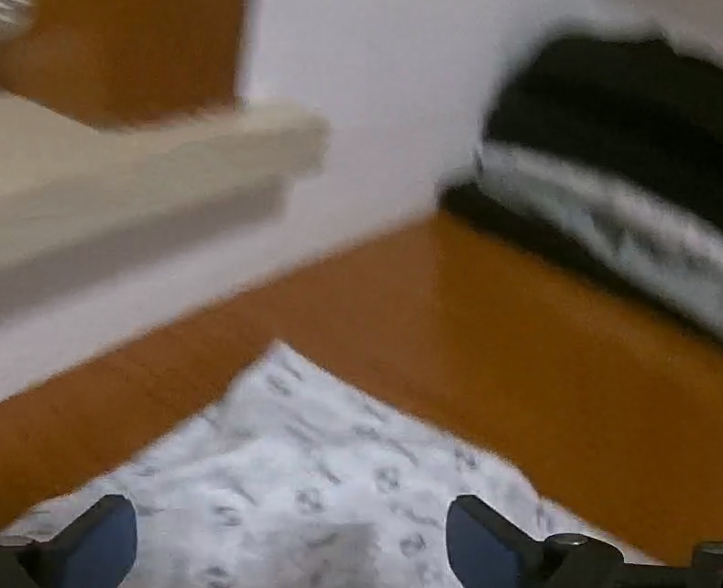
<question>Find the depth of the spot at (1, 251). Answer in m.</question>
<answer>0.205 metres</answer>
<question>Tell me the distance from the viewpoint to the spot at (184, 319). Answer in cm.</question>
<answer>35.7 centimetres</answer>
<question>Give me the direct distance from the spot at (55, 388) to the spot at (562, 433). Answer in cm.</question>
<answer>25.2 centimetres</answer>
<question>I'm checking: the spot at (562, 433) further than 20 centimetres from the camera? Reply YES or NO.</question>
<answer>YES</answer>
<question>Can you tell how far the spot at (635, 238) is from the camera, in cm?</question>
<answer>54.2 centimetres</answer>
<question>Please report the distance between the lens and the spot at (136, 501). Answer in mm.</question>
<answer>226 millimetres</answer>
